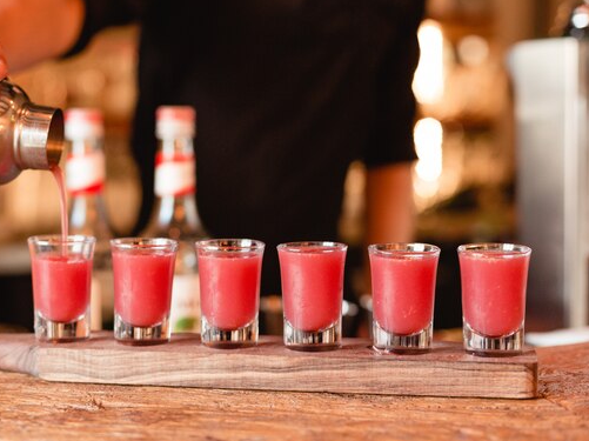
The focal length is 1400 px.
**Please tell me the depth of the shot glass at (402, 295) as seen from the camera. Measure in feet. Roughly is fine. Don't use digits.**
Three feet

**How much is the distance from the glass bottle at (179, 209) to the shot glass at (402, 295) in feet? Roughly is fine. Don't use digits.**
One foot

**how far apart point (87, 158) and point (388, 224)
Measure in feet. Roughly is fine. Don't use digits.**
Two feet

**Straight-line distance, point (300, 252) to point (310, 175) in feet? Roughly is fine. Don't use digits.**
Two feet

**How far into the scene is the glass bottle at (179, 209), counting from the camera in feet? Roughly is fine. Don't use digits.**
Four feet

